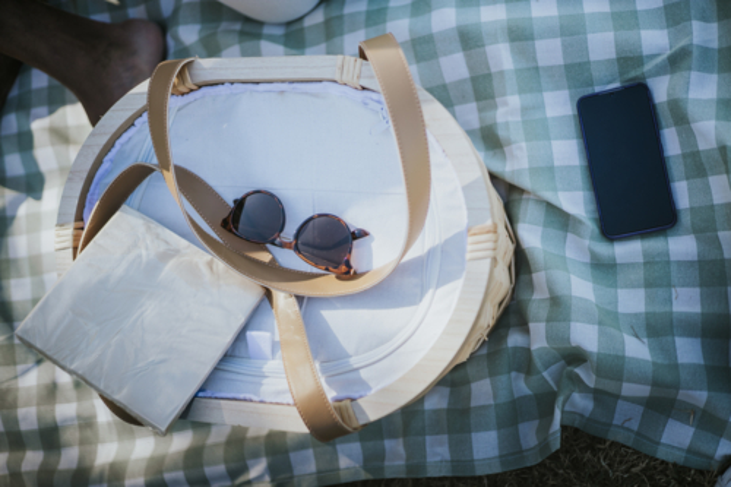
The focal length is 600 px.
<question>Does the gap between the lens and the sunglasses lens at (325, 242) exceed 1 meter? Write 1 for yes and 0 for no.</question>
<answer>0</answer>
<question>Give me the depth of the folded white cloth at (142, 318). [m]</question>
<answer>Close to 0.535 meters.</answer>
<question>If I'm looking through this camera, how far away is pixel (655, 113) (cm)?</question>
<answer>65.3 centimeters or so.</answer>
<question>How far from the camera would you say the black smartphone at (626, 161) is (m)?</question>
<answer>0.650 meters from the camera.</answer>
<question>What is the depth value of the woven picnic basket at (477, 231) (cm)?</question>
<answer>That's 51.7 centimeters.</answer>
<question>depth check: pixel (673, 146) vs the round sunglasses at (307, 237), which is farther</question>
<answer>Pixel (673, 146) is more distant.</answer>
